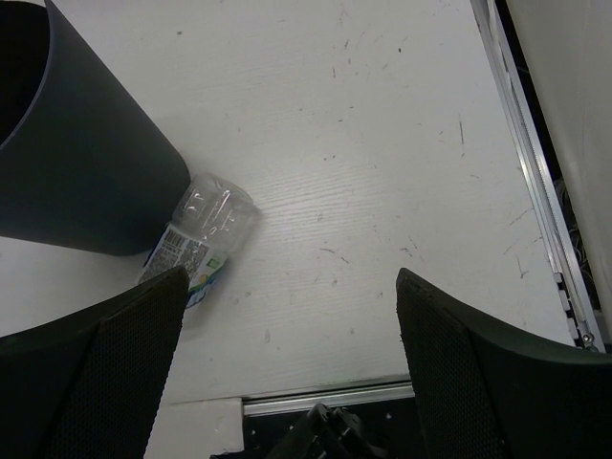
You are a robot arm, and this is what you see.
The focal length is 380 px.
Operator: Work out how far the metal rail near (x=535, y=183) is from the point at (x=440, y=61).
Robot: 0.186 meters
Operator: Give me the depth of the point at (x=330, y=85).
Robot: The point at (x=330, y=85) sits about 0.470 meters away.
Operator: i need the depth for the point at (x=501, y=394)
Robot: Its depth is about 0.067 meters.
